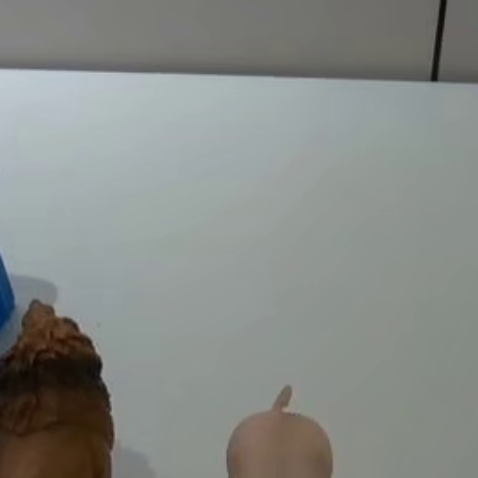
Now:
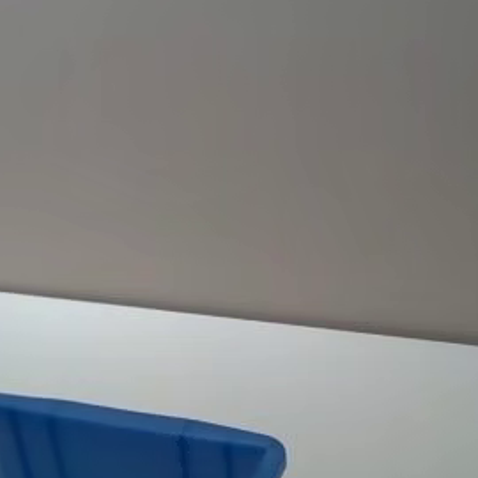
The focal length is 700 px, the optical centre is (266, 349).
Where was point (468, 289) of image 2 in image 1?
[275, 7]
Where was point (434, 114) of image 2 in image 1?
out of view
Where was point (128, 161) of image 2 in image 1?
out of view
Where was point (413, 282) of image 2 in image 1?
[214, 3]
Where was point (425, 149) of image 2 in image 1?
out of view
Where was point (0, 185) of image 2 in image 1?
out of view
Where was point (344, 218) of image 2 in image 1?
out of view
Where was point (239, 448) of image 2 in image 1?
out of view
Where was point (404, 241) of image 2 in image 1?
out of view
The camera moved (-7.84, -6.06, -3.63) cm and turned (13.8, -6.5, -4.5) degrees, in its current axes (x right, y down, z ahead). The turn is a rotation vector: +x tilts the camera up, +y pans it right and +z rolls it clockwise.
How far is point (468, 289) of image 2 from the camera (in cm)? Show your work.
In image 1: (275, 7)
Lens distortion: small
Corrected for the turn = (275, 7) rotated by (-13.8, 6.5, 4.5) degrees = (370, 200)
Disparity in x = 370 − 468 = -98 px
Pixels from centre = 370 − 266 = 104 px
Depth = (focal length × move right − pixels from centre × move ahead) ÷ disparity = (700 × (-7.84) − 104 × (-3.63)) ÷ (-98) = (-5488 − (-377.52)) ÷ (-98) = -5110.48 ÷ (-98) = 52.1 cm
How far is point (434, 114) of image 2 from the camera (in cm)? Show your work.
In image 1: out of view, so can't triangulate
Depth ≈ 47.0 cm
